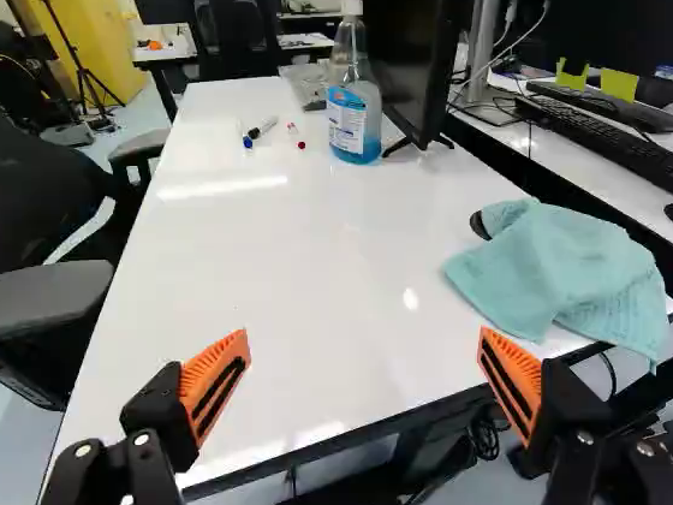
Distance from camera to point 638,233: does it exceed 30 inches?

No

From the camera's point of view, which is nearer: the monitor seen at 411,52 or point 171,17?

The monitor seen at 411,52

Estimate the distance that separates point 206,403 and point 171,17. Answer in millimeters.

2062 millimeters

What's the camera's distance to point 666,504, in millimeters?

67 millimeters

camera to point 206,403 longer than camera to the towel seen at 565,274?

No

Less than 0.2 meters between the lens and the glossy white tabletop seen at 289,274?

No

